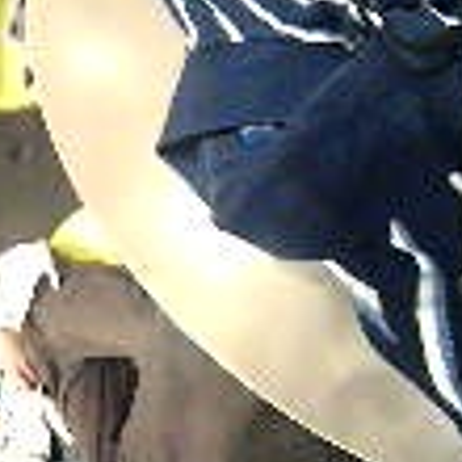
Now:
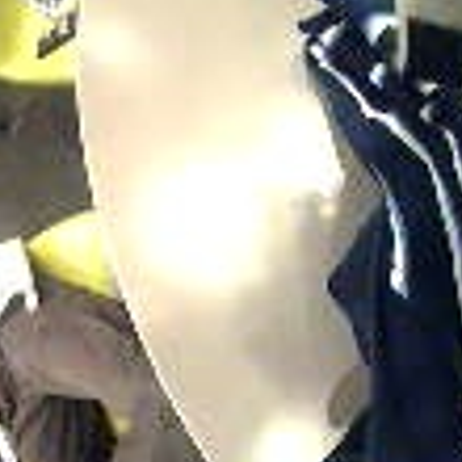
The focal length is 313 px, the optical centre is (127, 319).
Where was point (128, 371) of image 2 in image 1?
[143, 315]
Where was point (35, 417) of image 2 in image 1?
[76, 381]
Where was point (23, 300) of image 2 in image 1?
[47, 280]
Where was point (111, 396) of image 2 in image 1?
[135, 344]
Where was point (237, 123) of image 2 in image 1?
[129, 83]
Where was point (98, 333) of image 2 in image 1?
[111, 289]
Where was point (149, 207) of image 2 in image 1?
[93, 154]
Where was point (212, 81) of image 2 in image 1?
[111, 64]
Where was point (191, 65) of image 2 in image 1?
[97, 58]
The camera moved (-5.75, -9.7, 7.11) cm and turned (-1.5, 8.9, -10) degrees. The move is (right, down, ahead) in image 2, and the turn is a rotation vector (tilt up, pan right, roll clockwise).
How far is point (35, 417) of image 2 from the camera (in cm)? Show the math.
Match in image 1: (76, 381)
Lens distortion: too large to triangulate
Depth ~ 56.3 cm
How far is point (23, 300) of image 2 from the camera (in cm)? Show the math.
Match in image 1: (47, 280)
Lens distortion: small
Corrected for the turn = (47, 280) rotated by (1.5, -8.9, 10) degrees = (2, 251)
Parallax in y = 251 - 300 = -49 px
Pixels from centre = 251 - 319 = -68 px
Depth = (focal length * move down - pixels from centre * move ahead) / parallax = (313 * (-9.7) - (-68) * 7.11) / (-49) = (-3036.1 - (-483.48)) / (-49) = -2552.62 / (-49) = 52.1 cm
